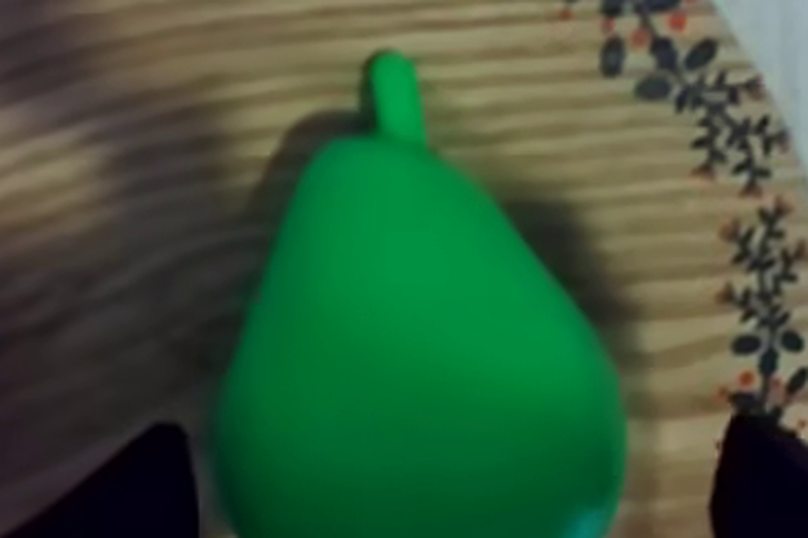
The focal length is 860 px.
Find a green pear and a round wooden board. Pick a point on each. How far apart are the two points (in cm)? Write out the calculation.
Green pear: pixel (412, 426), depth ≈ 12.6 cm
Round wooden board: pixel (36, 114), depth ≈ 14.4 cm
Gap in the image plane ≈ 8.9 cm
Depth gap = 14.4 - 12.6 = 1.8 cm
Straight-line distance = √(gap in the image plane² + depth gap²) = √(8.9² + 1.8²) = 9.1 cm
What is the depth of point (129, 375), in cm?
16.6
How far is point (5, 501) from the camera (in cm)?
16.5
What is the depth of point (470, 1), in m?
0.160
